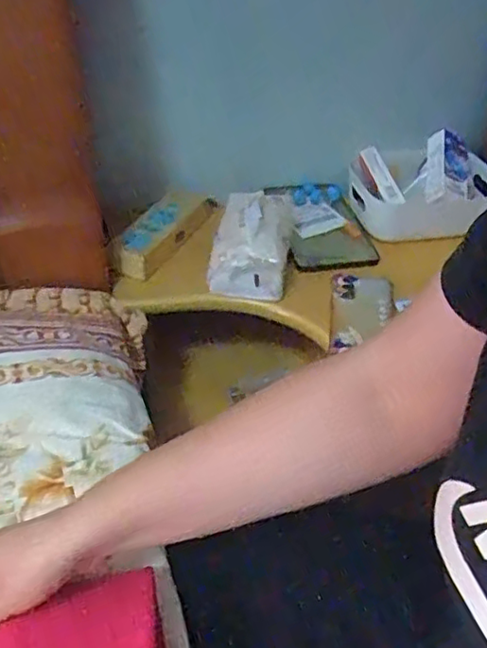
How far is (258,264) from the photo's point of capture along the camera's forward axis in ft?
2.391

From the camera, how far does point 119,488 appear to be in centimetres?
39.0

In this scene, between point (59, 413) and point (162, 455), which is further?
point (59, 413)

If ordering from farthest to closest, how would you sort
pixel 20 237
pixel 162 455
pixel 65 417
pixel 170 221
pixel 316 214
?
pixel 316 214
pixel 170 221
pixel 20 237
pixel 65 417
pixel 162 455

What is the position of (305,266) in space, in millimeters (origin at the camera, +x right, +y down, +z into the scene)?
(84, -77, 821)

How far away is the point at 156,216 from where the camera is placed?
808mm

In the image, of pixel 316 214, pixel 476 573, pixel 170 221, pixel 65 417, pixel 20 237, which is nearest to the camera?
pixel 476 573

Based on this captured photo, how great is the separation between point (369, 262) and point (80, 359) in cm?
42.3

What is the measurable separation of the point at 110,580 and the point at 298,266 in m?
0.494

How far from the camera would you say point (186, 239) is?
838mm

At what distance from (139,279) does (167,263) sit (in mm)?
46

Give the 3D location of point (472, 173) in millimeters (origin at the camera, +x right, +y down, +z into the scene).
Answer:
(332, -219, 883)

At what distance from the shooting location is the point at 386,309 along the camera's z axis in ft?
2.465

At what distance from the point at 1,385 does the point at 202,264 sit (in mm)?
342

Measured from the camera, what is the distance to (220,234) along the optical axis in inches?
31.53

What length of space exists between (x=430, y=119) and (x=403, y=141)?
5.9 cm

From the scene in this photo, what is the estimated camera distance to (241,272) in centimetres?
73.9

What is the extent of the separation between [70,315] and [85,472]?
0.213 meters

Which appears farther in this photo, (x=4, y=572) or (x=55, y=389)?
(x=55, y=389)

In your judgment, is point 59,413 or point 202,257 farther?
point 202,257

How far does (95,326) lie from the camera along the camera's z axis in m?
0.674

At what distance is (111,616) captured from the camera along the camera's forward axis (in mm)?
412

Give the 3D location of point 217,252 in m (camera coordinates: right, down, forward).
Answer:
(-0.034, -0.092, 0.796)
